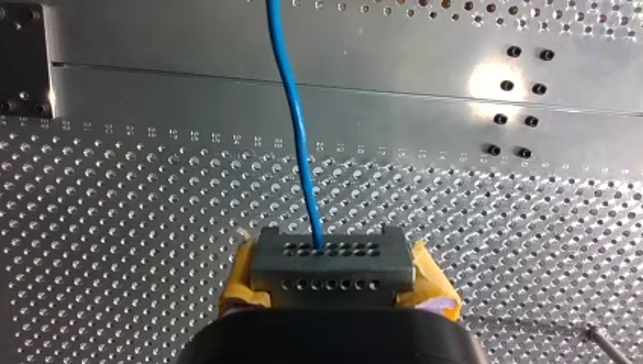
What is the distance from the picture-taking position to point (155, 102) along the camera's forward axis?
0.426 m

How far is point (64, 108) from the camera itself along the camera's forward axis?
42.8 cm

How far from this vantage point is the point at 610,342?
0.483 m

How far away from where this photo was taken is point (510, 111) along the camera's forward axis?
0.430 metres

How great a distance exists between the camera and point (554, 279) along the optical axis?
0.486 meters

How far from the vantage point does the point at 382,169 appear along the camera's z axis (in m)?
0.447

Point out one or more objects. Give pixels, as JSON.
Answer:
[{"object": "cable", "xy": [293, 114]}]

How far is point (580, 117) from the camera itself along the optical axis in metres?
0.432

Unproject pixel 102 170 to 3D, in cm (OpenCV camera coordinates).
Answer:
(-21.5, -2.4, 44.6)

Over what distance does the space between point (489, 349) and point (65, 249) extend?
465 mm

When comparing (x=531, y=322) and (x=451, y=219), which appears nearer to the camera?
(x=451, y=219)

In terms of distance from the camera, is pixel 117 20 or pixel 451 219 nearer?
pixel 117 20

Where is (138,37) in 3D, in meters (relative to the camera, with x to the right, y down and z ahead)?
(-0.165, -0.141, 0.409)

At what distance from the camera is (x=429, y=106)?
0.429 meters

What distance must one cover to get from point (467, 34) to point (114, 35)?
1.033 feet

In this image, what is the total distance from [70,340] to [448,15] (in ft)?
1.679

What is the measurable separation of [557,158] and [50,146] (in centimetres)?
48.7
